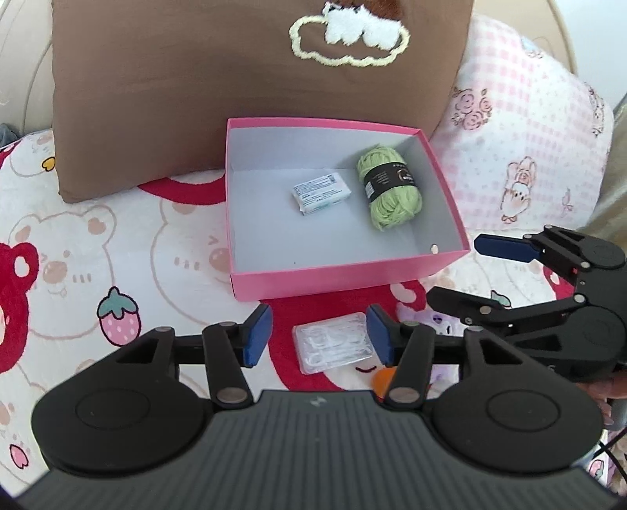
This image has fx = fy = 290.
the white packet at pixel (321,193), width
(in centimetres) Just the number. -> 4.6
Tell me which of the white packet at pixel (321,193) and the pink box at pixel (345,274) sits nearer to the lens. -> pink box
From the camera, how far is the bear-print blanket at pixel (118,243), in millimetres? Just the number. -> 341
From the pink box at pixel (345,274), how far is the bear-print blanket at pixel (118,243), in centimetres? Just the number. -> 31.1
